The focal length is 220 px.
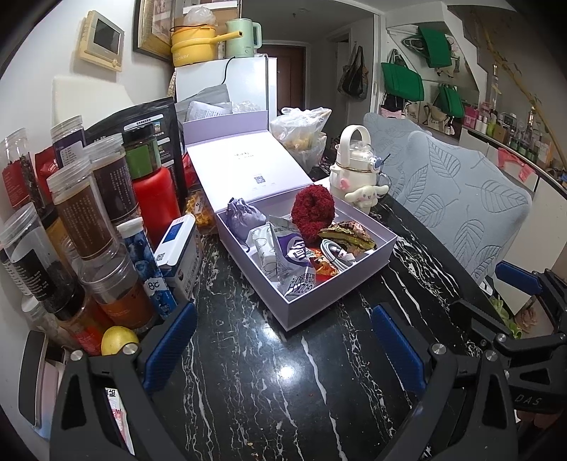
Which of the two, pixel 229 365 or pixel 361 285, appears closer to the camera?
pixel 229 365

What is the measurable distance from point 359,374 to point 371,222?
250 millimetres

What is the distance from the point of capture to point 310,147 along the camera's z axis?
588 millimetres

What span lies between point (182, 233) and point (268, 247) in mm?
126

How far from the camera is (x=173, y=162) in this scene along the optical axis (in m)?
0.390

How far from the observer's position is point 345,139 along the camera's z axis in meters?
0.344

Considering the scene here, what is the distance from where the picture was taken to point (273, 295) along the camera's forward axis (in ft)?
0.830

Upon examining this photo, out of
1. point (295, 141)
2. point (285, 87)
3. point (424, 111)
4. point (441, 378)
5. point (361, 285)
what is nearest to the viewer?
point (441, 378)

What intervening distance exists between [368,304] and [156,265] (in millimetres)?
285

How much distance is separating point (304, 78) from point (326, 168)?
3.504m

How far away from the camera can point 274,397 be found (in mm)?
190

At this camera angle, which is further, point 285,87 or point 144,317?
point 285,87

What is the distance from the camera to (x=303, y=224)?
357mm

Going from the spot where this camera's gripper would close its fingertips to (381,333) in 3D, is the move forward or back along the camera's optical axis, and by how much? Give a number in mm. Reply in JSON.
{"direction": "back", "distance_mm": 34}

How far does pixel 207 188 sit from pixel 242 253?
0.548 feet

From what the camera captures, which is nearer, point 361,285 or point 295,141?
point 361,285

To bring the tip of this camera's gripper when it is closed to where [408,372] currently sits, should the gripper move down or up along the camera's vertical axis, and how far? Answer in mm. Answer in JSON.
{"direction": "down", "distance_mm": 19}

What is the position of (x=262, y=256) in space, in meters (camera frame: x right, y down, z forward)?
(-0.029, 0.023, 0.312)

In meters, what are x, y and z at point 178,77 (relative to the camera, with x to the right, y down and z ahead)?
(-0.502, -0.782, 0.738)

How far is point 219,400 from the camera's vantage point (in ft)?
0.598

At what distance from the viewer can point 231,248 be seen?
0.348 metres

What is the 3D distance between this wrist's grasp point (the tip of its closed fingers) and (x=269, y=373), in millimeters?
143

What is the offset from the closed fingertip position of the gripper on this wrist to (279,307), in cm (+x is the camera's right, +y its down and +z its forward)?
(-0.3, 4.5, 11.9)

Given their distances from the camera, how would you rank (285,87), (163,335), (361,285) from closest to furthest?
1. (163,335)
2. (361,285)
3. (285,87)

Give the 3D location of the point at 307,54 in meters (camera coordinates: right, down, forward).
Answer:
(0.423, -3.157, 2.694)

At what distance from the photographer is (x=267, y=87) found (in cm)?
89.4

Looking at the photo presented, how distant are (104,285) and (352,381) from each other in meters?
0.307
